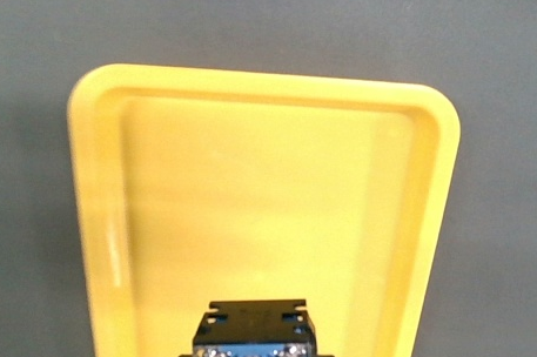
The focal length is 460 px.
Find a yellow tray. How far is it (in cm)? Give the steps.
Position in the image: (230, 186)
Edges: (82, 239), (436, 236)
Size in pixels = √((436 − 82)² + (239 − 236)²) = 354 px
True size ≈ 26.4 cm
Distance from the camera = focal length × true size ÷ size in pixels = 460 × 26.4 ÷ 354 = 34.3 cm
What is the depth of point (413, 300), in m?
0.370
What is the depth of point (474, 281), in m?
0.395
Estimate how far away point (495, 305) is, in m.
0.406
